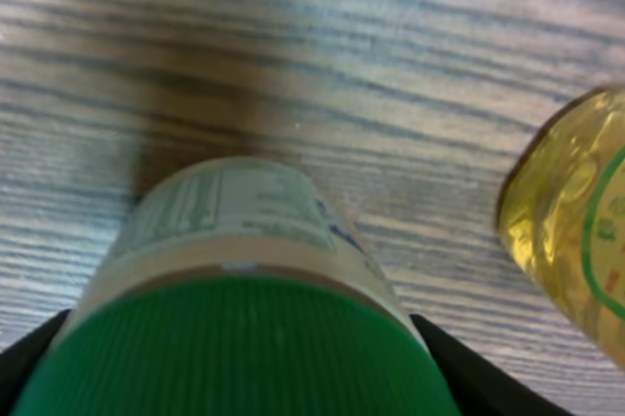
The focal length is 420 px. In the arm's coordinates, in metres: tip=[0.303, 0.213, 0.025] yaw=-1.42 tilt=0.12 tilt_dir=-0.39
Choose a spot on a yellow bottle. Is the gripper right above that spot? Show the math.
Yellow bottle: pixel (611, 208)
Where the gripper would land: (246, 264)
Error right in the picture ≈ 0.076 m
Error up in the picture ≈ 0.030 m
Picture right, in the arm's axes = (cos(yaw), sin(yaw)) = (cos(-1.42), sin(-1.42)) = (0.150, -0.989)
Picture up, in the arm's axes = (-sin(yaw), cos(yaw)) = (0.989, 0.150)
Move = error right * picture right + error up * picture up = 0.076 * (0.150, -0.989) + 0.030 * (0.989, 0.150) = (0.041, -0.071) m
Target = tip + move = (0.303, 0.213) + (0.041, -0.071) = (0.344, 0.142) m
Length of the move = sqrt(0.041^2 + (-0.071)^2) = 0.082 m
Lined up (within 0.02 m)? 0.082 >= 0.02, so no
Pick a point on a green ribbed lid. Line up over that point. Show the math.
Green ribbed lid: pixel (236, 287)
Where the gripper would land: (246, 264)
Error right in the picture ≈ -0.004 m
Error up in the picture ≈ 0.030 m (measured in the arm's xy plane; from this camera angle, the point appears below the landing spot)
Picture right, in the arm's axes = (cos(yaw), sin(yaw)) = (cos(-1.42), sin(-1.42)) = (0.150, -0.989)
Picture up, in the arm's axes = (-sin(yaw), cos(yaw)) = (0.989, 0.150)
Move = error right * picture right + error up * picture up = -0.004 * (0.150, -0.989) + 0.030 * (0.989, 0.150) = (0.029, 0.008) m
Target = tip + move = (0.303, 0.213) + (0.029, 0.008) = (0.332, 0.221) m
Length of the move = sqrt(0.029^2 + 0.008^2) = 0.030 m
Lined up to begin with (within 0.02 m)? 0.030 >= 0.02, so no
